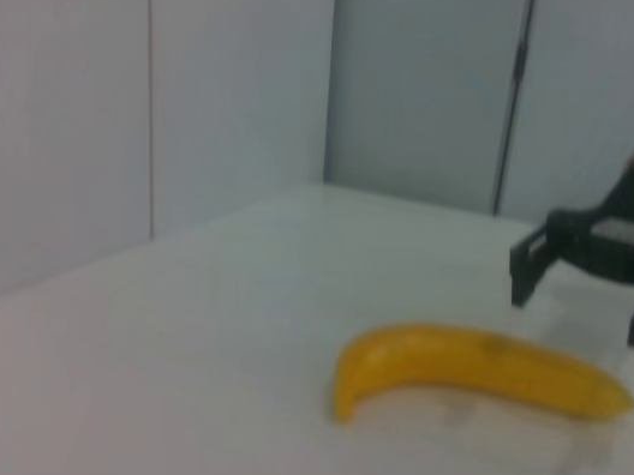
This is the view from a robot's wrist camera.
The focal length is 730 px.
Input: Does point (x=179, y=229) sit beyond the 0.5 m mark from the camera?
Output: Yep
Input: Next: point (x=376, y=156) or point (x=575, y=36), which is closer to the camera?
Output: point (x=575, y=36)
Input: I want to know how far point (x=226, y=80) is from the camera. I need it in metres. Number only.
Output: 0.85
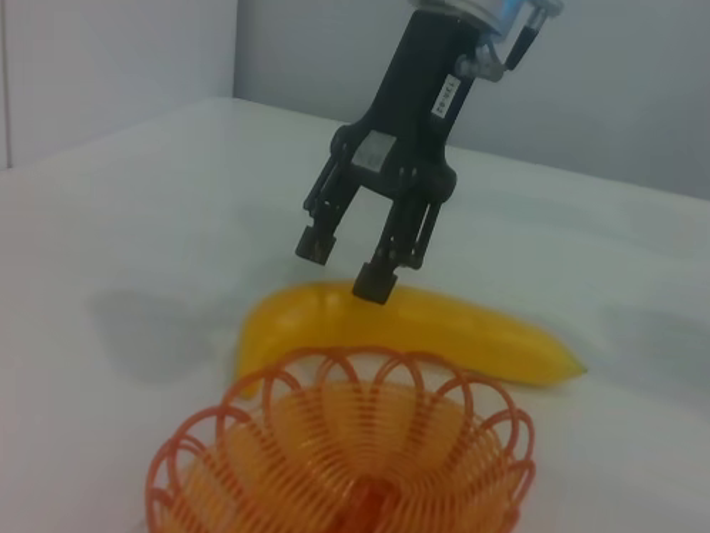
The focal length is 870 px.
Input: Does point (x=639, y=362) sit beyond the 0.7 m mark from the camera?
Output: Nope
Input: Next: point (x=426, y=508) or point (x=287, y=352), which is closer to the camera?
Output: point (x=426, y=508)
Input: I want to know how far point (x=84, y=255) is from the camera. I need it in metres. Number only.
Output: 0.61
